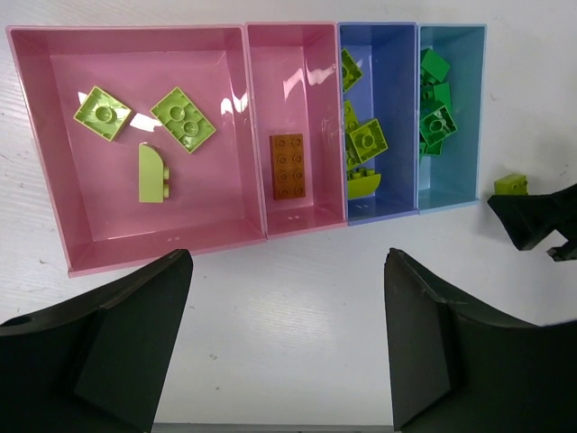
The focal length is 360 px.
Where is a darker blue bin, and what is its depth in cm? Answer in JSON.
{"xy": [388, 63], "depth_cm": 33.8}
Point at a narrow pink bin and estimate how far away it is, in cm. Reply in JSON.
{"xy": [302, 73], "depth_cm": 34.2}
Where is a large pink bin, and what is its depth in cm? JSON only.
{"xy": [117, 224], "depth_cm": 32.1}
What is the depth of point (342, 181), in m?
0.31
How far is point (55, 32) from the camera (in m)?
0.23
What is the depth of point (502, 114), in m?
0.43
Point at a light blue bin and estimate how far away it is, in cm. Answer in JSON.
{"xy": [451, 185], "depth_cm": 38.4}
